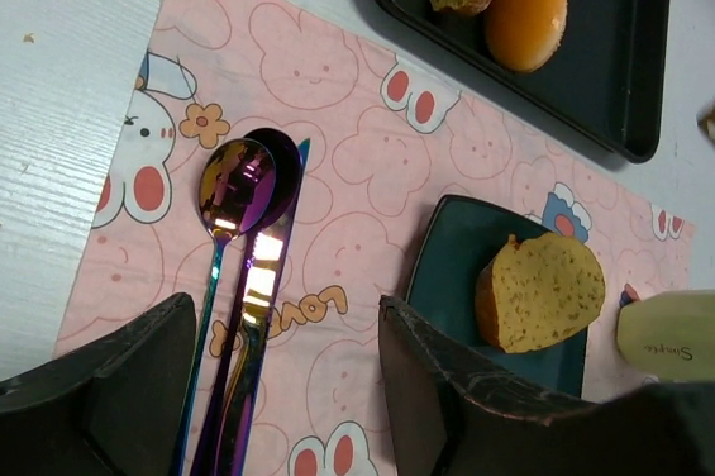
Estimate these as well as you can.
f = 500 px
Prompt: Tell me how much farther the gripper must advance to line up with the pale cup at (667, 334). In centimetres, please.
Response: roughly 12.1 cm

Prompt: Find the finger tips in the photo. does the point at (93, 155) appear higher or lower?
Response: higher

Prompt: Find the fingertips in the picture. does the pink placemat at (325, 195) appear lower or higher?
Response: higher

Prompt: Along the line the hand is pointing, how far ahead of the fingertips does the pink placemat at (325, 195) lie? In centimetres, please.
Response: roughly 13.5 cm

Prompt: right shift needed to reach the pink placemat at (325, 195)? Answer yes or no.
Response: yes

